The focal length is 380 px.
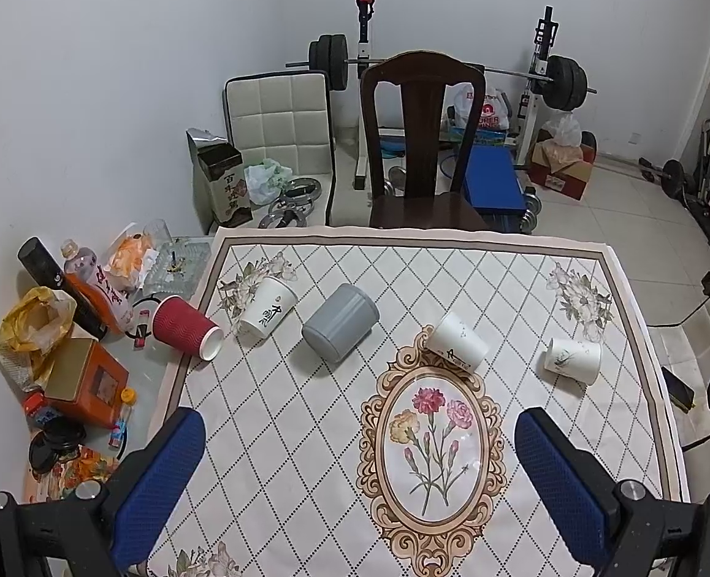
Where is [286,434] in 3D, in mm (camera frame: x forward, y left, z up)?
(525, 103, -217)

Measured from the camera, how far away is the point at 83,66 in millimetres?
525

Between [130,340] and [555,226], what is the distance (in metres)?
2.037

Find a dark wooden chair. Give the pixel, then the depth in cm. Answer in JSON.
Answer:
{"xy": [419, 141], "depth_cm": 125.0}

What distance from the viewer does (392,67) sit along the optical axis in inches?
42.07

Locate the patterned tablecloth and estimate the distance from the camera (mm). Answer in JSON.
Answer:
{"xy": [293, 465], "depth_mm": 495}

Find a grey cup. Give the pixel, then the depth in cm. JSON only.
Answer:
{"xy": [339, 322], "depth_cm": 56.3}

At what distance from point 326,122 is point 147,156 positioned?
27.95 inches

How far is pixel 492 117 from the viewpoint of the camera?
1.861 m

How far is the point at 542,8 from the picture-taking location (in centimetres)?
154.3

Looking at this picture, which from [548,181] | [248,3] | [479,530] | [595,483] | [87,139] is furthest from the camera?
[548,181]

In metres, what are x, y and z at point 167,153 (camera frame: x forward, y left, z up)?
(0.949, 0.548, 0.396)

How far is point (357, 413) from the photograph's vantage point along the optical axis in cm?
54.4

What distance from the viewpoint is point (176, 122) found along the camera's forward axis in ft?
3.191

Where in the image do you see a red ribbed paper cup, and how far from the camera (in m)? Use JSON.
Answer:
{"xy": [184, 325], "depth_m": 0.571}

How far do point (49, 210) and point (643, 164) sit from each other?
11.397 feet

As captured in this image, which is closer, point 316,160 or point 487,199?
point 316,160

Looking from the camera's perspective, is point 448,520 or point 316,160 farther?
point 316,160

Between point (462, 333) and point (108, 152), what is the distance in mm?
835

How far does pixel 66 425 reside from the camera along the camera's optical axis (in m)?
0.481

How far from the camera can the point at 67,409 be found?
463 millimetres

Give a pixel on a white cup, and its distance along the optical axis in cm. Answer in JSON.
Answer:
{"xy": [456, 341], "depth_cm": 55.2}
